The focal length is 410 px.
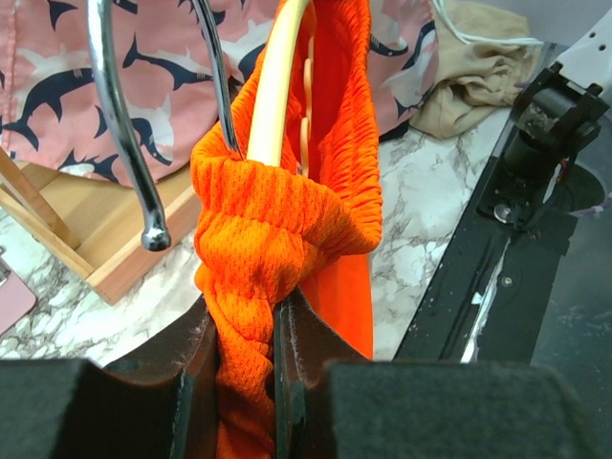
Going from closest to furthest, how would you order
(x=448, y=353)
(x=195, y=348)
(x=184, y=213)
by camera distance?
(x=195, y=348) → (x=448, y=353) → (x=184, y=213)

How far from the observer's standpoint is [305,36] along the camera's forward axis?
0.608 feet

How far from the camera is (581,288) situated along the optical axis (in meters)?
0.496

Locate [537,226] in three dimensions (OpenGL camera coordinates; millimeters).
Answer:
(291, 4, -541)

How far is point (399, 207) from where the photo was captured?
0.557 meters

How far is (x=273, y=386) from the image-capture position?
98 mm

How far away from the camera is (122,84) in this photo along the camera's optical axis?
548 mm

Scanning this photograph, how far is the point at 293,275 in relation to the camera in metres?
0.110

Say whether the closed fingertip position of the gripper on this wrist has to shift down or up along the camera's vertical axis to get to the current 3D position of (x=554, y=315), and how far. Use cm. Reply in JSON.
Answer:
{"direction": "down", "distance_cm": 7.5}

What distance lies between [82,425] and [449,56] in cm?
69.7

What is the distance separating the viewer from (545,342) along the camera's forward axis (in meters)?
0.459

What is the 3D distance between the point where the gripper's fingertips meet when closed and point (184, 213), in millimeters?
379

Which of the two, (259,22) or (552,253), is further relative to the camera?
(552,253)

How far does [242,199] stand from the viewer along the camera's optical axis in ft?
0.351

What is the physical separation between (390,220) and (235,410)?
470 mm

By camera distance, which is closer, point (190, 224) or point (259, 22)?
point (259, 22)

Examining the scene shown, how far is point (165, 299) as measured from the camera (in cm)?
47.7

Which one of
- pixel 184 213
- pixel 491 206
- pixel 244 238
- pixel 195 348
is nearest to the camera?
pixel 195 348

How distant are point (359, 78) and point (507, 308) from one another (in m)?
0.387

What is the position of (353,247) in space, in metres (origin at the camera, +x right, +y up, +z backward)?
(0.016, -0.006, -0.141)

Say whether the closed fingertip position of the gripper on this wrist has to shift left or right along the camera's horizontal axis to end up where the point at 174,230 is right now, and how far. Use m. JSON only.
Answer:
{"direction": "left", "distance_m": 0.144}

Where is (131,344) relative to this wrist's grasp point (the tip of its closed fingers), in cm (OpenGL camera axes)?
(-17.7, -10.9, -29.9)

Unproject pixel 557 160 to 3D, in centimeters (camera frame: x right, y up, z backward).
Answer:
(30.7, 8.5, -52.8)

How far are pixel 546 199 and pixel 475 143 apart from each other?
0.124 meters

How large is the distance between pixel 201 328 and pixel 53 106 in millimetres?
577

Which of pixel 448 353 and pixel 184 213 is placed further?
pixel 184 213

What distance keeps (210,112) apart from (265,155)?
0.445 meters
